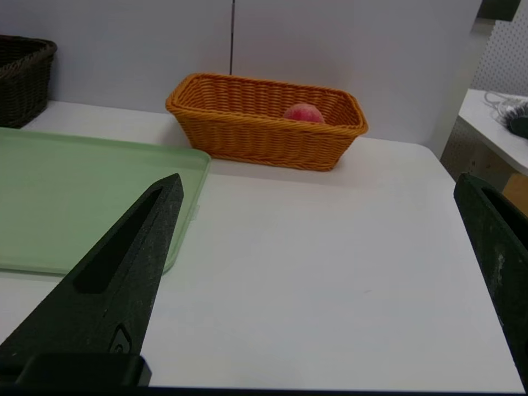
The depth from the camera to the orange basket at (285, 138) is 0.510 meters.
